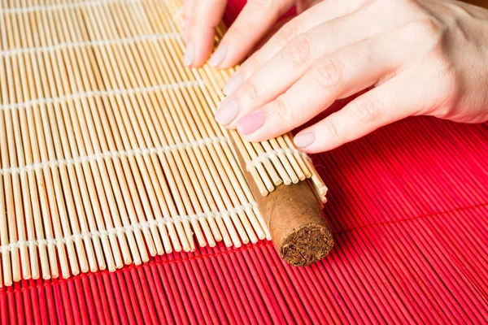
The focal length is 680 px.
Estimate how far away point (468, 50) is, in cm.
30.3
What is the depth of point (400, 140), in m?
0.322
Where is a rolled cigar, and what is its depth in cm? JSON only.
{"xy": [294, 220], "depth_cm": 25.3}
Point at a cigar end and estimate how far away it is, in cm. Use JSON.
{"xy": [307, 244], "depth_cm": 25.6}
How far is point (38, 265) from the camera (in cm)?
25.9
